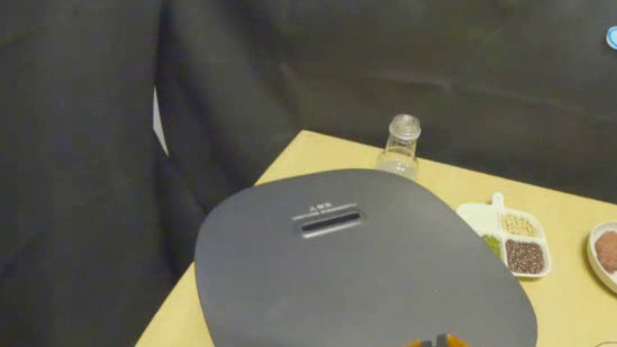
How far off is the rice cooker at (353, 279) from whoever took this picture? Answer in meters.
About 0.241 m.

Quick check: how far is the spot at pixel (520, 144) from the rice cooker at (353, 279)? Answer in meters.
About 0.615 m.

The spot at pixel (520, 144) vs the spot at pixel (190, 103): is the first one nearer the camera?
Yep.

